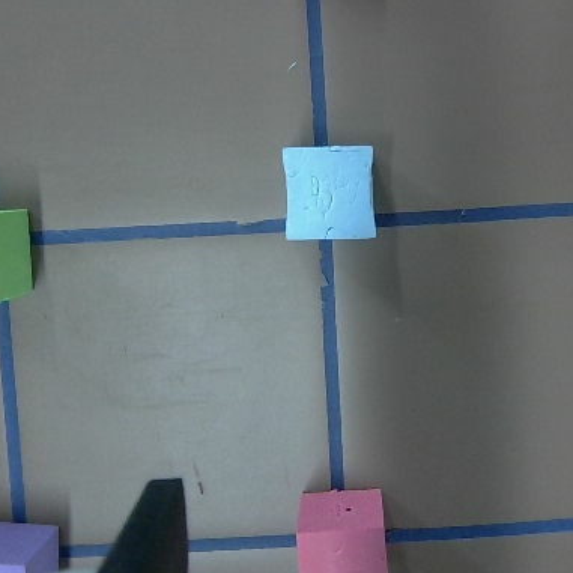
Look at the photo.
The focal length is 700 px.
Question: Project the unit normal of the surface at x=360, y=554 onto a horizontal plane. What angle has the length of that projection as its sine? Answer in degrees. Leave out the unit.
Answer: 1

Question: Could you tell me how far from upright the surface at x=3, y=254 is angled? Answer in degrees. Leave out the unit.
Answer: 3

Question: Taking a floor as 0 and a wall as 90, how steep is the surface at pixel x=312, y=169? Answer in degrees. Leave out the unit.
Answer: 2

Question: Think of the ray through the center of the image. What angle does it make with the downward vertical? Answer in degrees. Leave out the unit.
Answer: 9

